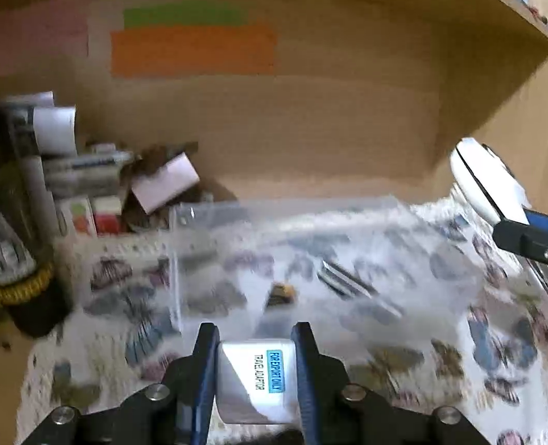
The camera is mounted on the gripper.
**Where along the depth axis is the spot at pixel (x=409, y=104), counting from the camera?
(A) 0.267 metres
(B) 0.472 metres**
B

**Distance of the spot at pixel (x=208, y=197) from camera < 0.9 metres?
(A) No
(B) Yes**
B

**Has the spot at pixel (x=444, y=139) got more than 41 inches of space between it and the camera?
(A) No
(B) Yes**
A

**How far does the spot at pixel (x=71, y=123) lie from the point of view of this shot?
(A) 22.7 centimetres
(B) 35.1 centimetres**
A

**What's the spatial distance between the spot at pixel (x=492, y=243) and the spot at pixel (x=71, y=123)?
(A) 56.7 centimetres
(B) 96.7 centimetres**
A

